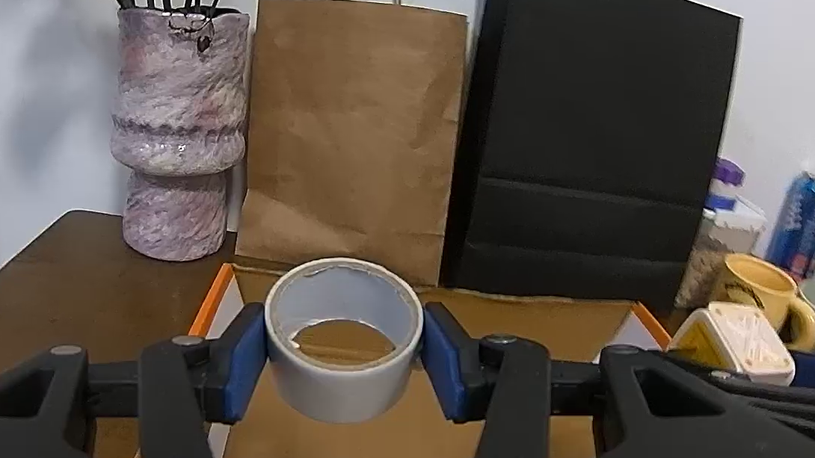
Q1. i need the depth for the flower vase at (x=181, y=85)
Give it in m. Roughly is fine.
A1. About 0.46 m.

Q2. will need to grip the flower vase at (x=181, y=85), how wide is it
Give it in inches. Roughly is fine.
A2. About 5 in.

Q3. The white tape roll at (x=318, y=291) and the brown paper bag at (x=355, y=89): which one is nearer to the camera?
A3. The white tape roll.

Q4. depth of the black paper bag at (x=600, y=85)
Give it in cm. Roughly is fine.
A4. About 46 cm.

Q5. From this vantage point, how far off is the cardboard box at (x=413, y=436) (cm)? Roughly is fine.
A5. About 34 cm.

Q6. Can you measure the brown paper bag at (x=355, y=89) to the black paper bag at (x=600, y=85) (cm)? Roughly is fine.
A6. About 23 cm.

